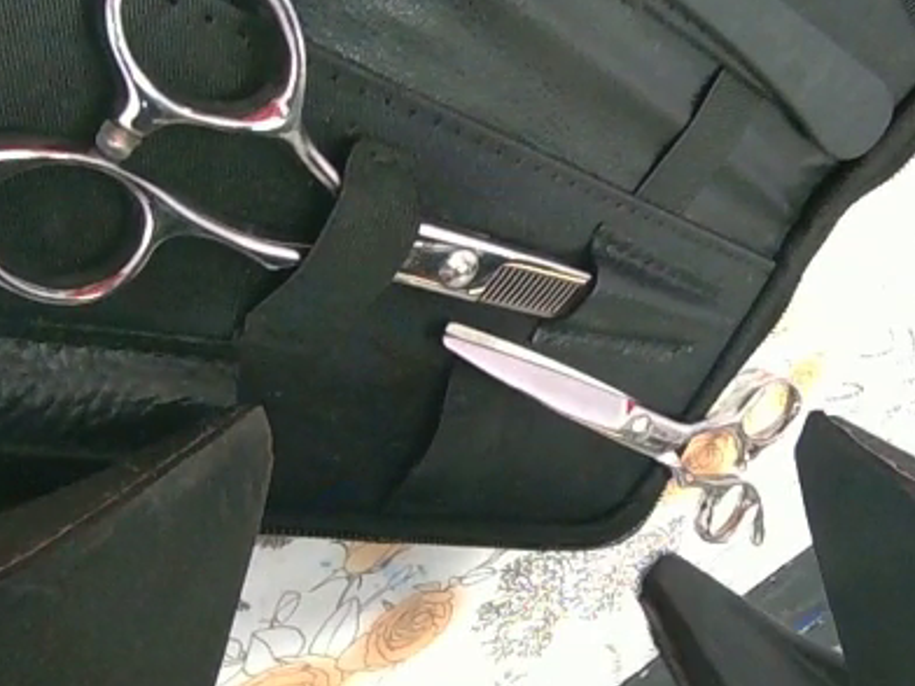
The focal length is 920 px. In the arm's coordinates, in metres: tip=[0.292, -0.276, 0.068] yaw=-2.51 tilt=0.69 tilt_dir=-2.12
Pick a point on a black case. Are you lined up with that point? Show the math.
Black case: pixel (640, 8)
Spot straight below the gripper: (411, 318)
Offset right in the picture ≈ 0.051 m
Offset up in the picture ≈ 0.049 m
Picture right, in the arm's axes = (cos(yaw), sin(yaw)) = (cos(-2.51), sin(-2.51)) = (-0.807, -0.590)
Picture up, in the arm's axes = (-sin(yaw), cos(yaw)) = (0.590, -0.807)
Move = offset right × picture right + offset up × picture up = 0.051 × (-0.807, -0.590) + 0.049 × (0.590, -0.807) = (-0.012, -0.070) m
Target = tip + move = (0.292, -0.276) + (-0.012, -0.070) = (0.280, -0.346) m
Distance to move = √((-0.012)² + (-0.070)²) = 0.071 m
Lined up (within 0.02 m)? 0.071 ≥ 0.02, so no
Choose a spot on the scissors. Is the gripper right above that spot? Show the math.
Scissors: pixel (708, 453)
Spot straight below the gripper: (411, 318)
Offset right in the picture ≈ 0.104 m
Offset up in the picture ≈ -0.105 m
Picture right, in the arm's axes = (cos(yaw), sin(yaw)) = (cos(-2.51), sin(-2.51)) = (-0.807, -0.590)
Picture up, in the arm's axes = (-sin(yaw), cos(yaw)) = (0.590, -0.807)
Move = offset right × picture right + offset up × picture up = 0.104 × (-0.807, -0.590) + (-0.105) × (0.590, -0.807) = (-0.146, 0.023) m
Target = tip + move = (0.292, -0.276) + (-0.146, 0.023) = (0.146, -0.253) m
Distance to move = √((-0.146)² + 0.023²) = 0.148 m
Lined up (within 0.02 m)? 0.148 ≥ 0.02, so no
